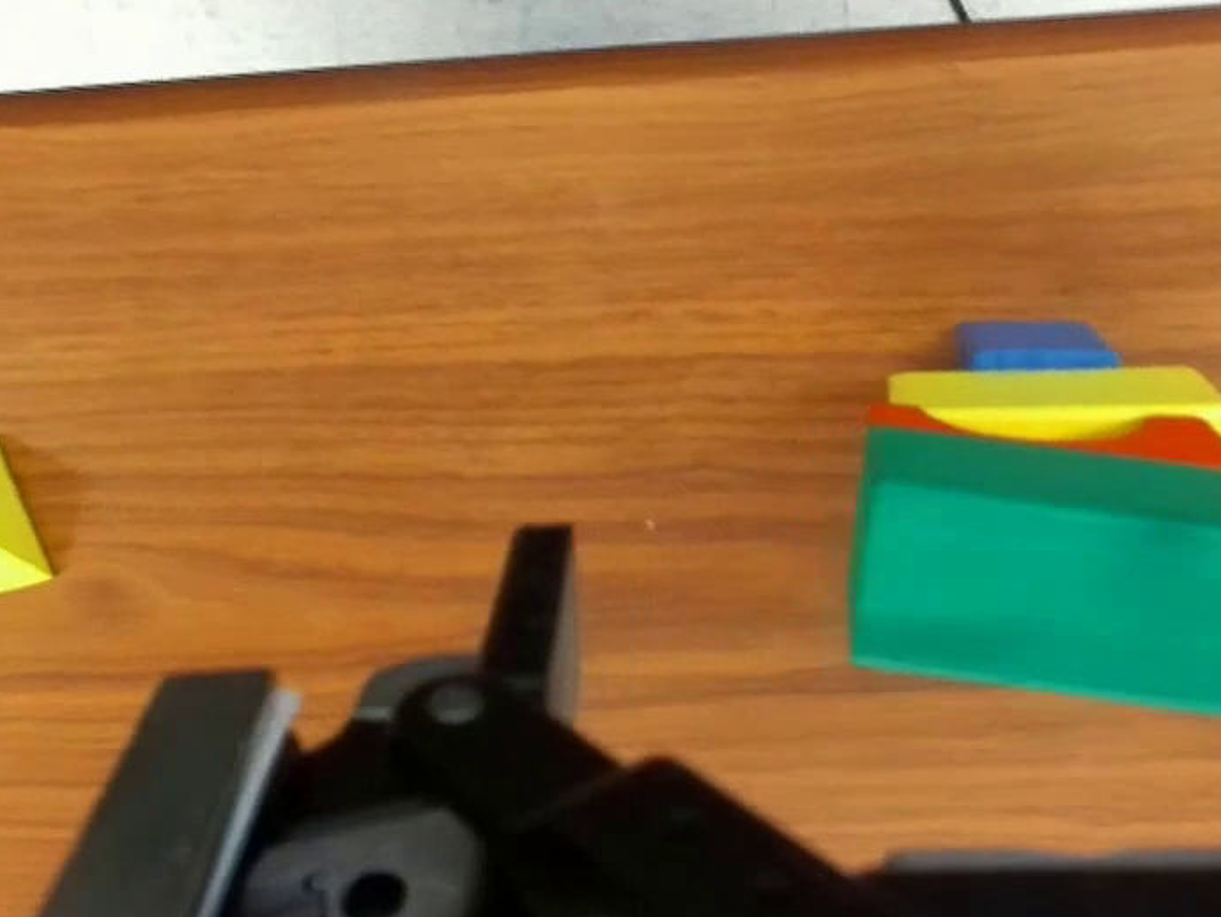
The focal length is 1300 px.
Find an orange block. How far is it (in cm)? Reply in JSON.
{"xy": [1167, 438], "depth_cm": 22.6}
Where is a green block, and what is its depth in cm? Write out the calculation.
Position in the image: (1064, 570)
Edge pixels: (1051, 690), (1083, 453)
Span in pixels = √((1083 − 1051)² + (690 − 453)²) = 239 px
Real span ≈ 3.8 cm
Distance from the camera = focal length × real span / span in pixels = 1300 × 3.8 / 239 = 20.7 cm
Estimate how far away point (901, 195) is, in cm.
29.3
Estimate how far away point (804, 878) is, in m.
0.085
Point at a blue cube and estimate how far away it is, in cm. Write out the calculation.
Position in the image: (1002, 346)
Edge pixels: (958, 346), (1108, 346)
Span in pixels = 1108 − 958 = 150 px
Real span ≈ 3.1 cm
Distance from the camera = focal length × real span / span in pixels = 1300 × 3.1 / 150 = 26.9 cm
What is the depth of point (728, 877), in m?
0.085
